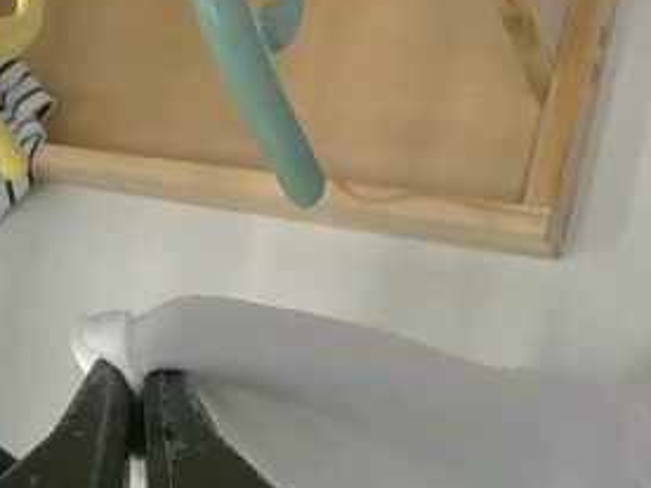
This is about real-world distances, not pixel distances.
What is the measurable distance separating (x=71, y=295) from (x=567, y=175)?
1.190 feet

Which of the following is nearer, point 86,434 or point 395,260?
point 86,434

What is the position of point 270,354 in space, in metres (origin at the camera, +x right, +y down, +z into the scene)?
(-0.011, 0.021, 0.175)

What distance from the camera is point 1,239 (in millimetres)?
727

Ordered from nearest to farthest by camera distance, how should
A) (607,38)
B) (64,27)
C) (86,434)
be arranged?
(86,434) → (607,38) → (64,27)

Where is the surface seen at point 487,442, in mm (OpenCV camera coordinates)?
(35, 44, 216)

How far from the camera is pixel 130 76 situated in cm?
71.8

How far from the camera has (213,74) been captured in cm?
69.0

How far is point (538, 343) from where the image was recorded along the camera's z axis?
558mm

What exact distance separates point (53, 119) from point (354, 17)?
25.9cm

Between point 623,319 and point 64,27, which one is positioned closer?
point 623,319

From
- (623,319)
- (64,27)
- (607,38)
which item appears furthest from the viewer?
(64,27)

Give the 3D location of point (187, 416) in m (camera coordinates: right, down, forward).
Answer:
(-0.017, 0.021, 0.109)

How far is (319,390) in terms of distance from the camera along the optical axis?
183 mm

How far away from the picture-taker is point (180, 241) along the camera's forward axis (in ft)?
2.178

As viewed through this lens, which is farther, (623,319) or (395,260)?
(395,260)

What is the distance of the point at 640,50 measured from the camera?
0.588 m

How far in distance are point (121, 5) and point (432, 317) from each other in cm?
37.0

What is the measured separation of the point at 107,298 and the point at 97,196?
84 mm

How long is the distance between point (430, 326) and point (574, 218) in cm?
10.5

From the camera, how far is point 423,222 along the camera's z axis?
56.1 centimetres

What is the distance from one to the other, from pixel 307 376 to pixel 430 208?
1.235 feet

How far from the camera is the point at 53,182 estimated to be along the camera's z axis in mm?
722
